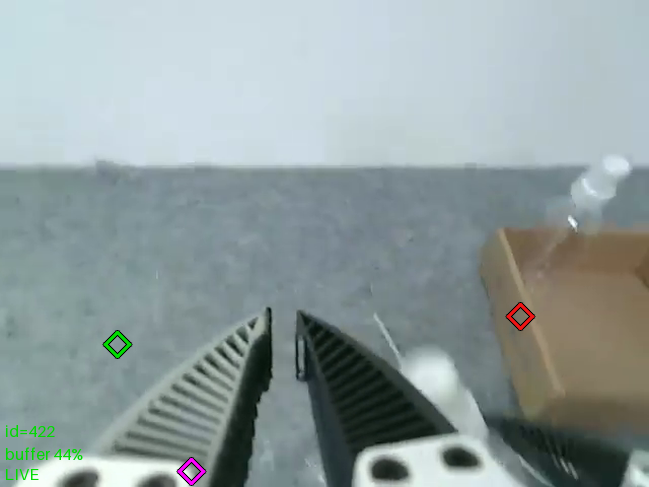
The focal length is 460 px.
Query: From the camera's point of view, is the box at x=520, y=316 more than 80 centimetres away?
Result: no
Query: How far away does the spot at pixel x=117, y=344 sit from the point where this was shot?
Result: 35.7 centimetres
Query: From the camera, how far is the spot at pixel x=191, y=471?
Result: 7.1 centimetres
